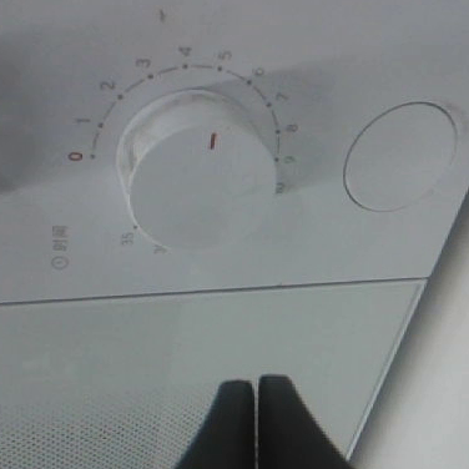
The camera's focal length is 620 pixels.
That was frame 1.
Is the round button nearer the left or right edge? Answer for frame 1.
right
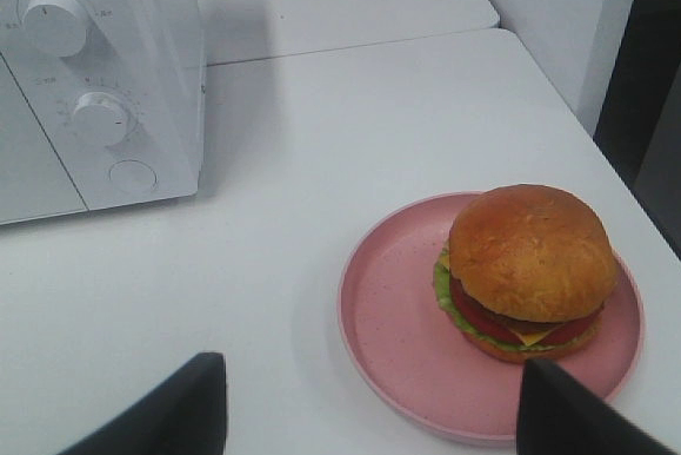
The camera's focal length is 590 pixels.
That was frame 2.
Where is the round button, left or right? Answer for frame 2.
left
